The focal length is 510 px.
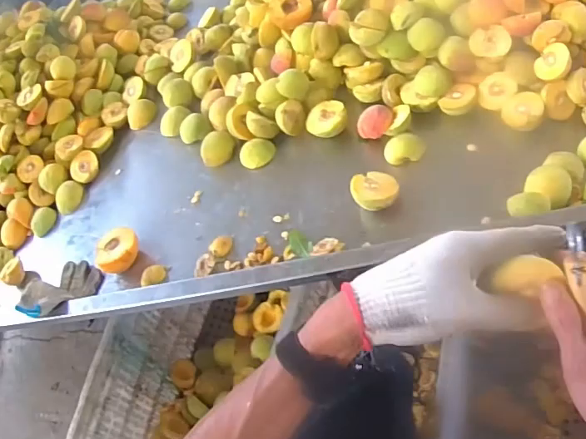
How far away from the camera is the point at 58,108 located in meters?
1.013

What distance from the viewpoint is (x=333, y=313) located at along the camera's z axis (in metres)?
0.354

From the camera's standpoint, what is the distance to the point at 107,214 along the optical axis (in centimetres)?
88.6

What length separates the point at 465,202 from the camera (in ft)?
2.140

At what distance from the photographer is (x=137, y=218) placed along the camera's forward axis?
2.785 ft

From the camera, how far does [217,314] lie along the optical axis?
45.37 inches

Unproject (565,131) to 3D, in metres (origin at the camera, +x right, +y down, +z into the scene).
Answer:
(0.402, -0.136, 0.678)

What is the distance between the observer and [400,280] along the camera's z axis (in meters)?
0.339

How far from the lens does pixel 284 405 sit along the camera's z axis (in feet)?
1.189

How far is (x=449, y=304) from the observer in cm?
32.8
